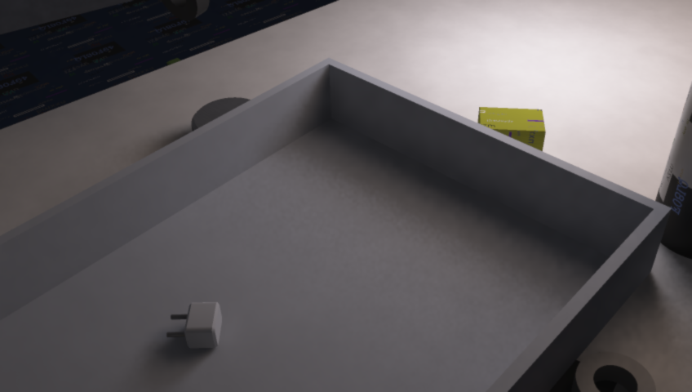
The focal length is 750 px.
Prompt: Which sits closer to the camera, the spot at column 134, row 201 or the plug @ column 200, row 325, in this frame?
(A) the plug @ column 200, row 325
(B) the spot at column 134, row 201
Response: A

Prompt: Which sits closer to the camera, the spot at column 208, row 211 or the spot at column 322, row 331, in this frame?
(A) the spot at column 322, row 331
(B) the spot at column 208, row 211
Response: A

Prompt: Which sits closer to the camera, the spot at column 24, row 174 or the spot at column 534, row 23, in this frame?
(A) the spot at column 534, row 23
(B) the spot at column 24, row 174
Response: B

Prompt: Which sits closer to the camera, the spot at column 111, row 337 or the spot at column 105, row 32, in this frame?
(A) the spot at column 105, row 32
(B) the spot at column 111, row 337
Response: B

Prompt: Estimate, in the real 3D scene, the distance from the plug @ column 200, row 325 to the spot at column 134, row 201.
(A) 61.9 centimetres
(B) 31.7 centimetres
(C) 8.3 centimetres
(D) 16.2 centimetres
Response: D

